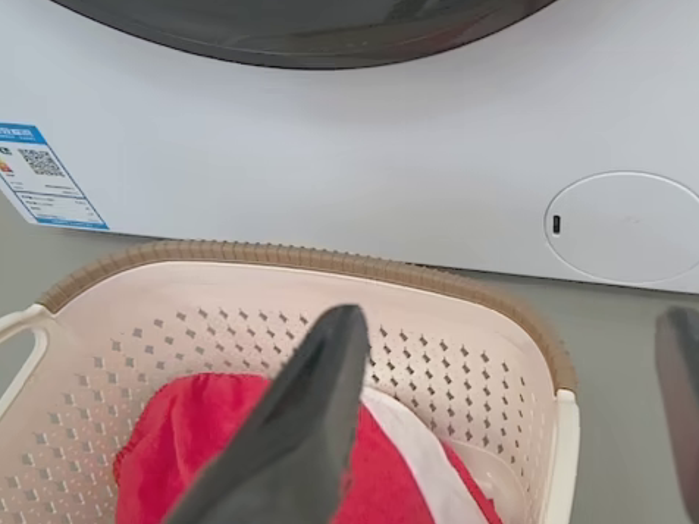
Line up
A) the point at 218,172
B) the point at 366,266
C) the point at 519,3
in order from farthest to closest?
the point at 218,172 → the point at 366,266 → the point at 519,3

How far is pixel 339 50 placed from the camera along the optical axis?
37.9cm

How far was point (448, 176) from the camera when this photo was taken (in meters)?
0.48

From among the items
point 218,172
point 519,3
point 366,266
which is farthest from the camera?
point 218,172

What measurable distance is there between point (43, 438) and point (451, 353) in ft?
0.77

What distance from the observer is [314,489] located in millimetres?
86

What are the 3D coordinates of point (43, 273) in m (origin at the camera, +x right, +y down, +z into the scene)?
(-0.257, 0.010, 0.686)

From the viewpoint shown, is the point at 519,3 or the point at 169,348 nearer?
the point at 519,3

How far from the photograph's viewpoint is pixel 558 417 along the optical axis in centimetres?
32.1

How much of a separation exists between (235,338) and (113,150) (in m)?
0.18

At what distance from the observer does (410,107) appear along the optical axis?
443 mm

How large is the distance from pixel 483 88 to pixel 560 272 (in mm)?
176

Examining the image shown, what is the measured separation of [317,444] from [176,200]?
20.80 inches

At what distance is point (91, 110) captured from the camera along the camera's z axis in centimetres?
53.5

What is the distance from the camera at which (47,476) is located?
1.474ft

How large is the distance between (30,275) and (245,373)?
29.4 cm

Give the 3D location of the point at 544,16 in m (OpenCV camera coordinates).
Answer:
(0.099, -0.127, 0.363)

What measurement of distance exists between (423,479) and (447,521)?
0.03 meters

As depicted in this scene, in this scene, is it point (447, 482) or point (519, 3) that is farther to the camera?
point (447, 482)

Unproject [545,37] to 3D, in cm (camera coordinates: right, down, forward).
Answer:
(10.3, -12.0, 37.3)

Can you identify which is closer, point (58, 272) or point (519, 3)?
point (519, 3)

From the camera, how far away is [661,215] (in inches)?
17.66

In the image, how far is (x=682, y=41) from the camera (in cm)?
34.9
